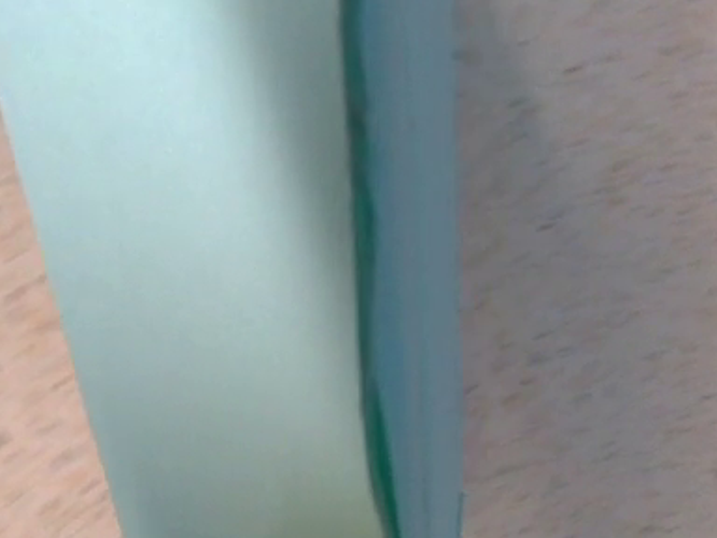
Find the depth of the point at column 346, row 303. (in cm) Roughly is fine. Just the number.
8
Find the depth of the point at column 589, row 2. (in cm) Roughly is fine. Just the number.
23
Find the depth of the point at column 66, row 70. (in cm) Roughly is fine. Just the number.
8
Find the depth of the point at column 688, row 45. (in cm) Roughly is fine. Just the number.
25
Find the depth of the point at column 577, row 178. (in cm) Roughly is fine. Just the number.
24
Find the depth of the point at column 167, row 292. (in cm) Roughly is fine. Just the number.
8
